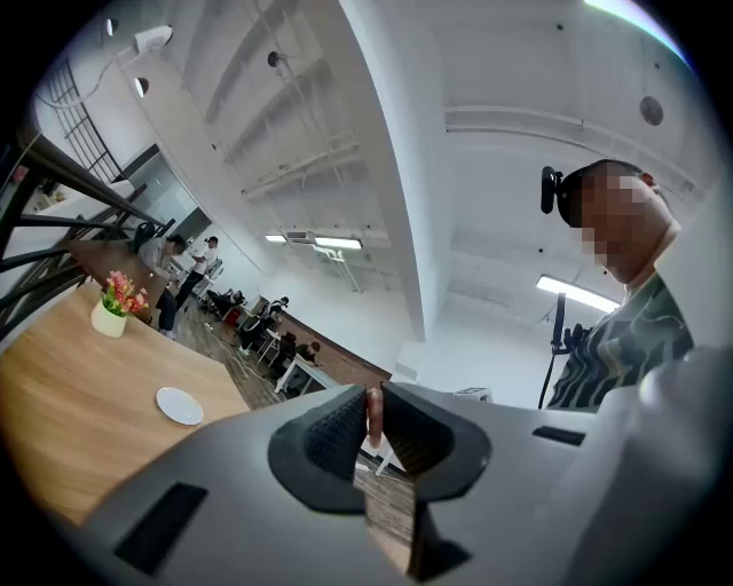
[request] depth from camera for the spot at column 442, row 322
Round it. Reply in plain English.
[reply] The distance from the camera to the spot at column 442, row 322 is 10 ft.
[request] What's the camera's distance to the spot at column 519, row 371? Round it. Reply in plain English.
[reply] The spot at column 519, row 371 is at a depth of 7 ft.
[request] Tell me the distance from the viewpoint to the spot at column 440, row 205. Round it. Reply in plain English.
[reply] The range from the camera to the spot at column 440, row 205 is 5 ft.
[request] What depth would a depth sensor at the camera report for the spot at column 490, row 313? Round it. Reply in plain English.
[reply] The range from the camera to the spot at column 490, row 313 is 9 ft.
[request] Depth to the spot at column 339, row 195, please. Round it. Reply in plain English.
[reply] The spot at column 339, row 195 sits 9 ft from the camera.
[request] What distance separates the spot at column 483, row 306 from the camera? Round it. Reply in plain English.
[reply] The depth at the spot at column 483, row 306 is 9 ft.
